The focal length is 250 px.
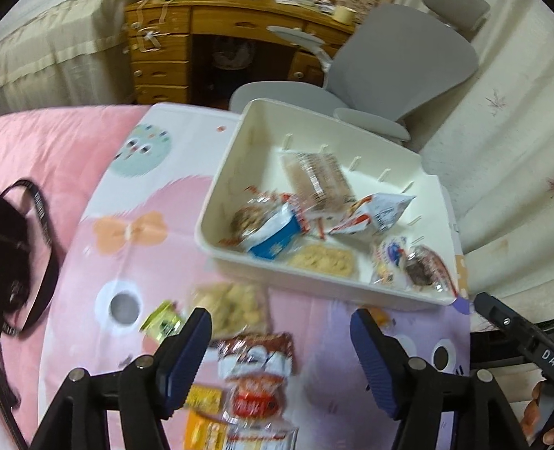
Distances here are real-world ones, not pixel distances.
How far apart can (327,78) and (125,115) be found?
753 millimetres

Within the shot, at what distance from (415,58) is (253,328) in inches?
31.71

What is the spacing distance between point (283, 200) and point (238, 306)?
0.514 feet

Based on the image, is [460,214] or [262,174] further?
[460,214]

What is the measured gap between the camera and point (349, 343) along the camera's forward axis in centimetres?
28.5

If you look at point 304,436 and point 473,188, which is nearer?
point 304,436

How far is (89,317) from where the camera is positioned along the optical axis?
0.231 meters

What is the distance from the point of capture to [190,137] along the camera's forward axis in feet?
1.283

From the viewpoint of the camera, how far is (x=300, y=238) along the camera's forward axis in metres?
0.324

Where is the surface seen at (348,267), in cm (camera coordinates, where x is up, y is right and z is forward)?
(-5.1, 8.8, 30.1)

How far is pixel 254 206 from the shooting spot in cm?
32.0

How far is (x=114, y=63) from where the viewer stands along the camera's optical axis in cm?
90.4

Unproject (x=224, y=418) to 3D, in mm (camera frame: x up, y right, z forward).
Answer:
(-199, -55, 201)

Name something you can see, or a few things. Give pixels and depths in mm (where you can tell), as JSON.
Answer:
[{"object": "wooden desk", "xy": [204, 32]}, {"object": "grey office chair", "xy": [393, 70], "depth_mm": 609}, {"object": "blue packet", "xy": [276, 238], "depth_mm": 287}, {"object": "green packet", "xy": [161, 321], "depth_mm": 239}, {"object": "white bin", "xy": [234, 147], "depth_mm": 296}]

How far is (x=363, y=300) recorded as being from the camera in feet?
0.936

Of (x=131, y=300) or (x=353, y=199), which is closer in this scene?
(x=131, y=300)

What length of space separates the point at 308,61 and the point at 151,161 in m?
0.940

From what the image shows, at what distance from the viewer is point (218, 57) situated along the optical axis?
47.87 inches
